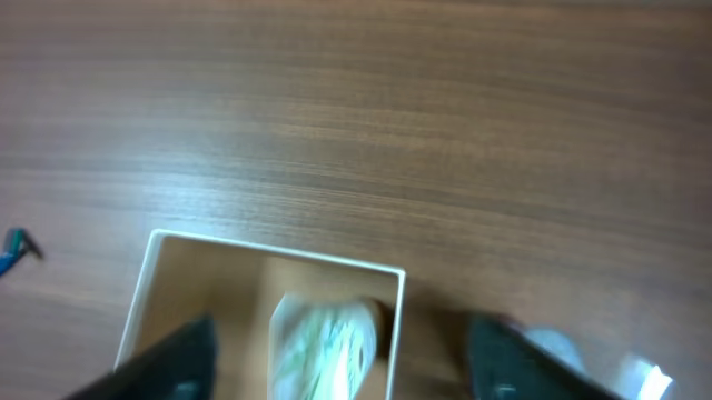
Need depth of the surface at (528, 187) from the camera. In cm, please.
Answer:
34.3 cm from the camera.
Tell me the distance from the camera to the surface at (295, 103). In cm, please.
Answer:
It's 39.3 cm away.
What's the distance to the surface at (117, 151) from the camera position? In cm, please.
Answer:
Around 40.5 cm.
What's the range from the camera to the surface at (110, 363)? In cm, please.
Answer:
About 34.8 cm.
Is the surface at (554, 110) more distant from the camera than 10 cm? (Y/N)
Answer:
Y.
